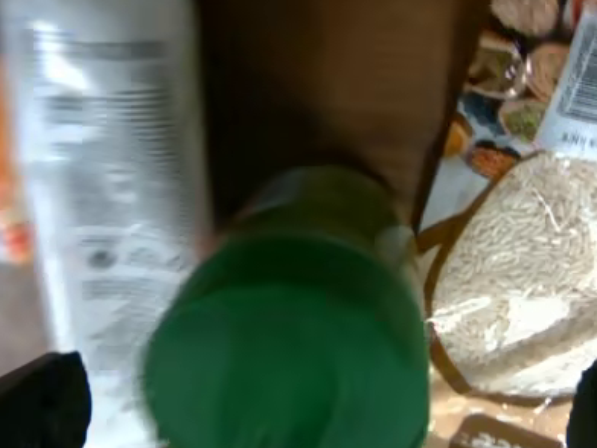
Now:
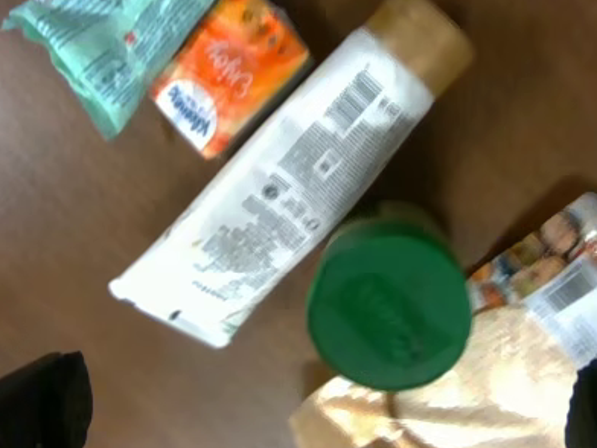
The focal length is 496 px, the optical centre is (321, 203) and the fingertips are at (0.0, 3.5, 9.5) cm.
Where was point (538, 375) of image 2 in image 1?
out of view
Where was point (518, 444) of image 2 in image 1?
out of view
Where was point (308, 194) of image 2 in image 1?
[138, 231]
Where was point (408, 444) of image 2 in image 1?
[511, 407]
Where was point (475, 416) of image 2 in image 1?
[573, 332]
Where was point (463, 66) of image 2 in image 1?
out of view
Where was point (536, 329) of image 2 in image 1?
[586, 167]
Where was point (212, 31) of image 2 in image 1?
out of view
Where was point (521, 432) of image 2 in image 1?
out of view
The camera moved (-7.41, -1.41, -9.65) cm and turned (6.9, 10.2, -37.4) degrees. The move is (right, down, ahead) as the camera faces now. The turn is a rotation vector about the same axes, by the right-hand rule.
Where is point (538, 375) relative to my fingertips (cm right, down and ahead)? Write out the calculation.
In image 1: out of view, so can't triangulate
Estimated depth ≈ 26.1 cm
Right of the camera = (x - centre x) × depth / focal length = (538 - 321) × 26.1 / 496 = 11.4 cm
Down from the camera = (y - centre y) × depth / focal length = (375 - 203) × 26.1 / 496 = 9.1 cm
Offset = (right, down, depth) - fingertips = (11.4, 9.1, 26.1) - (0.0, 3.5, 9.5) = (11.4, 5.6, 16.6) cm
Between the fingers? no
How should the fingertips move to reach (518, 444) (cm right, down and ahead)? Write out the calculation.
In image 1: out of view, so can't triangulate
Estimated depth ≈ 26.9 cm
Right of the camera ≈ 10.8 cm
Down from the camera ≈ 13.2 cm
Offset = (right, down, depth) - fingertips = (10.8, 13.2, 26.9) - (0.0, 3.5, 9.5) = (10.8, 9.7, 17.4) cm
Between the fingers? no
